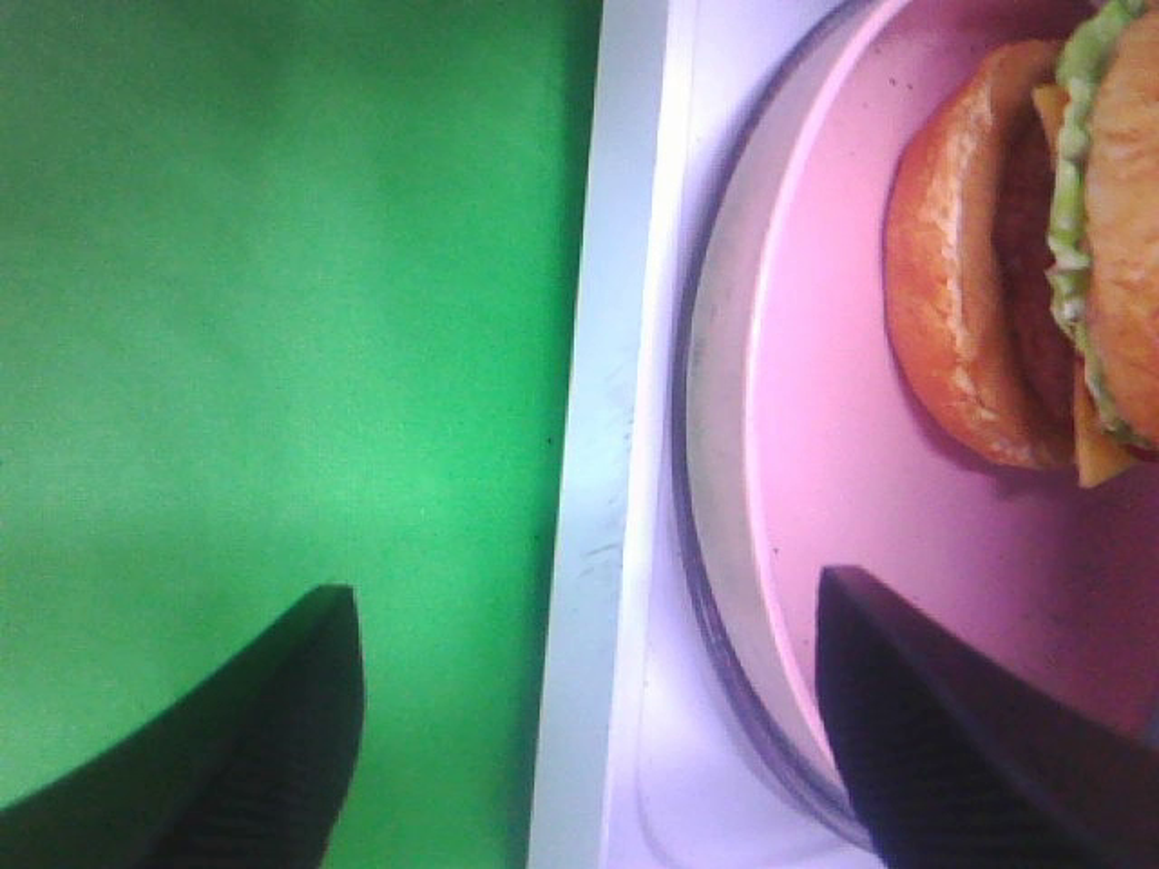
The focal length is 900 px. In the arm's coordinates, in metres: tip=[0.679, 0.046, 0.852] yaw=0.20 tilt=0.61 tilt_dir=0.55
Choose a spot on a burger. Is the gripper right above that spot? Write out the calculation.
Burger: at (1024, 200)
Where the gripper would land: (318, 476)
Offset right in the image ≈ 0.135 m
Offset up in the image ≈ 0.062 m
Image right, in the arm's axes = (cos(yaw), sin(yaw)) = (cos(0.20), sin(0.20)) = (0.980, 0.199)
Image up, in the arm's axes = (-sin(yaw), cos(yaw)) = (-0.199, 0.980)
Move = offset right × image right + offset up × image up = 0.135 × (0.980, 0.199) + 0.062 × (-0.199, 0.980) = (0.120, 0.088) m
Target = tip + move = (0.679, 0.046) + (0.120, 0.088) = (0.799, 0.134) m
Distance to move = √(0.120² + 0.088²) = 0.149 m
Lined up (within 0.02 m)? 0.149 ≥ 0.02, so no
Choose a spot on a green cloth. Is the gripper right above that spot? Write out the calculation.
Green cloth: at (292, 216)
Where the gripper would land: (318, 476)
Offset right in the image ≈ -0.001 m
Offset up in the image ≈ 0.057 m
Image right, in the arm's axes = (cos(yaw), sin(yaw)) = (cos(0.20), sin(0.20)) = (0.980, 0.199)
Image up, in the arm's axes = (-sin(yaw), cos(yaw)) = (-0.199, 0.980)
Move = offset right × image right + offset up × image up = -0.001 × (0.980, 0.199) + 0.057 × (-0.199, 0.980) = (-0.012, 0.056) m
Target = tip + move = (0.679, 0.046) + (-0.012, 0.056) = (0.667, 0.102) m
Distance to move = √((-0.012)² + 0.056²) = 0.057 m
Lined up (within 0.02 m)? 0.057 ≥ 0.02, so no
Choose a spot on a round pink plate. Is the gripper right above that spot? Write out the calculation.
Round pink plate: at (819, 466)
Where the gripper would land: (318, 476)
Offset right in the image ≈ 0.105 m
Offset up in the image ≈ -0.001 m
Image right, in the arm's axes = (cos(yaw), sin(yaw)) = (cos(0.20), sin(0.20)) = (0.980, 0.199)
Image up, in the arm's axes = (-sin(yaw), cos(yaw)) = (-0.199, 0.980)
Move = offset right × image right + offset up × image up = 0.105 × (0.980, 0.199) + (-0.001) × (-0.199, 0.980) = (0.103, 0.020) m
Target = tip + move = (0.679, 0.046) + (0.103, 0.020) = (0.782, 0.066) m
Distance to move = √(0.103² + 0.020²) = 0.105 m
Lined up (within 0.02 m)? 0.105 ≥ 0.02, so no
